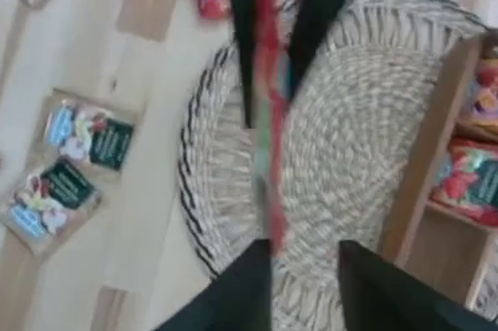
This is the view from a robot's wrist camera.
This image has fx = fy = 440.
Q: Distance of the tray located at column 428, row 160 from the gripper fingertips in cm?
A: 29.7 centimetres
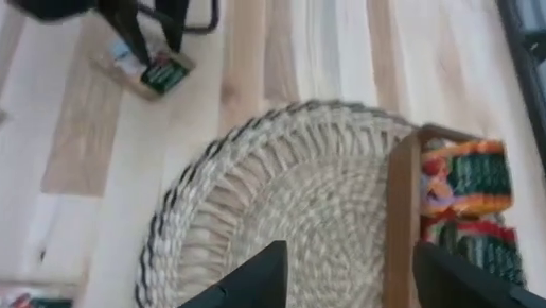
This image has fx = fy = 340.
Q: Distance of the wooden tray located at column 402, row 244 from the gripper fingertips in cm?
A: 20.1 centimetres
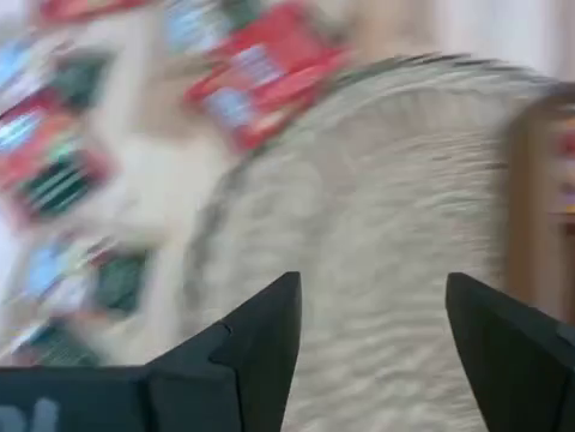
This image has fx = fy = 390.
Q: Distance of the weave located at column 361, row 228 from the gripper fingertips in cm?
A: 16.3 centimetres
